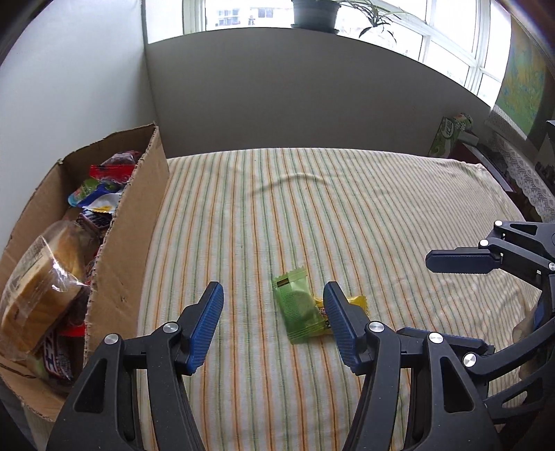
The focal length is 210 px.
What does the green snack packet near [297, 307] measure across in centimeters? Use a full sentence.
The span of the green snack packet near [297, 307] from edge to edge is 2.1 centimeters.

For this image, determine the depth of the green snack packet near [297, 307]. I need it in centimeters. Use a full sentence.
Looking through the camera, the green snack packet near [297, 307] is about 12.7 centimeters away.

If you measured from the camera, would the green tissue box near [446, 135] or the striped tablecloth near [312, 208] be closer? Use a full sentence.
From the camera's viewpoint, the closer of the green tissue box near [446, 135] and the striped tablecloth near [312, 208] is the striped tablecloth.

So how far is the green tissue box near [446, 135] from the cardboard box near [132, 222] in centimeters? Use a full sentence.
Measured in 3D, the distance from the green tissue box near [446, 135] to the cardboard box near [132, 222] is 103.8 centimeters.

